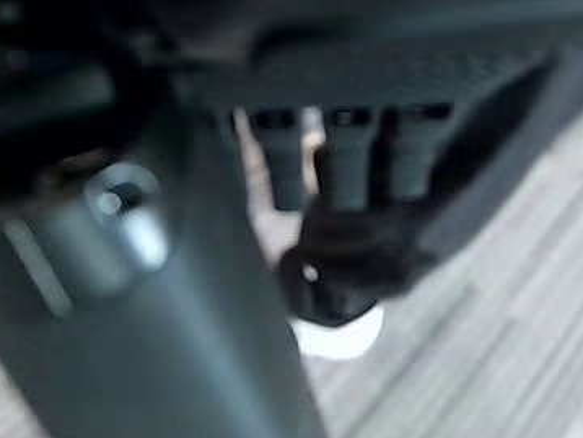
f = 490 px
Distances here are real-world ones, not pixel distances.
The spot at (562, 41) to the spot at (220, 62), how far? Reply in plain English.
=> From the spot at (562, 41) to the spot at (220, 62) it is 4.2 centimeters.
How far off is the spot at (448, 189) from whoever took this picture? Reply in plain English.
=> The depth of the spot at (448, 189) is 18.3 centimeters.
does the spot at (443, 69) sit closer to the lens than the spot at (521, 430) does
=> Yes
